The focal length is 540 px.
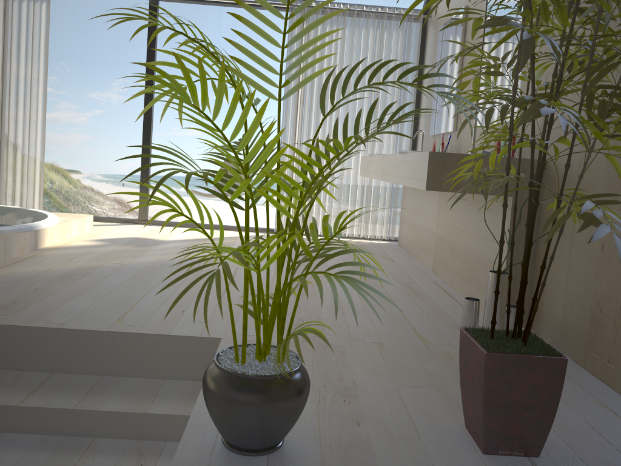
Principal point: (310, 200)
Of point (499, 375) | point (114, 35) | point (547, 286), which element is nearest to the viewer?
point (499, 375)

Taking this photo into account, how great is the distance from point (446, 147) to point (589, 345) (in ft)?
6.46

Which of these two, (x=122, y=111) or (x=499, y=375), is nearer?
(x=499, y=375)

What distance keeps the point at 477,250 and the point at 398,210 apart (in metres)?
2.14

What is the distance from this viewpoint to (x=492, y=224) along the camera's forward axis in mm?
2637

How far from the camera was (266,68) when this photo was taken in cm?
116

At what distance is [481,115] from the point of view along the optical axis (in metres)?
3.31

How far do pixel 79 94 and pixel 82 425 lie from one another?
44.4 feet

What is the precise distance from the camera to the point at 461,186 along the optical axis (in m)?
2.41

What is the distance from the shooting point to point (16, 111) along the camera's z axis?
15.7 feet

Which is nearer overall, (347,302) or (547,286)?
(547,286)

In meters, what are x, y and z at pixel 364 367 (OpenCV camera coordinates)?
(0.19, 0.57, 1.84)

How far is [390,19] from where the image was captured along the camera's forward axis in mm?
4799

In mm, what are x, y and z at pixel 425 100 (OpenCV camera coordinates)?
(1022, -892, 4776)

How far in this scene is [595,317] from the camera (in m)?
1.94

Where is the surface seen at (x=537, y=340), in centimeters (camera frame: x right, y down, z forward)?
(59, 37, 140)

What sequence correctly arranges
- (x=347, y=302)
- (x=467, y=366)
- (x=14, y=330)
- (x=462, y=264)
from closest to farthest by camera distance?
(x=467, y=366) → (x=14, y=330) → (x=347, y=302) → (x=462, y=264)

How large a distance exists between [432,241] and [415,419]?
231cm

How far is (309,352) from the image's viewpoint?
1951 mm

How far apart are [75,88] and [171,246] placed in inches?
449

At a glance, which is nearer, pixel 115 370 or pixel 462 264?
pixel 115 370

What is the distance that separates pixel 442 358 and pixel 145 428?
1.07m

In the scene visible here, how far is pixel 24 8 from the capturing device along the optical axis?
15.4 feet
